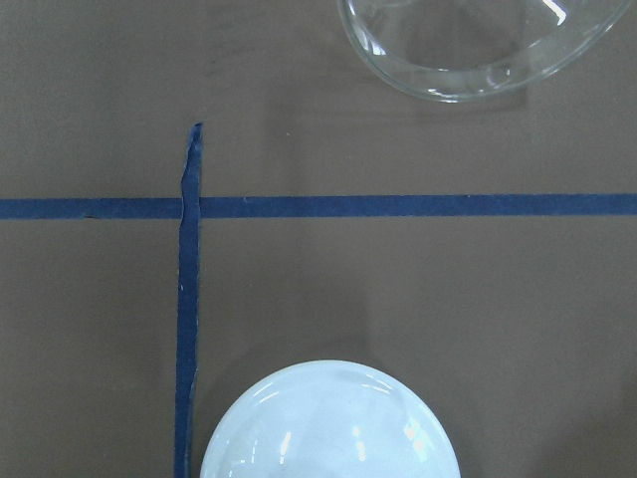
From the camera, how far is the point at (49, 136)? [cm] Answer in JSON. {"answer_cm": 21.7}
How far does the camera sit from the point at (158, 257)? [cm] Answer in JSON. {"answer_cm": 21.1}
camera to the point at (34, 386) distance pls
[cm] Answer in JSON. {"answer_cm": 20.8}
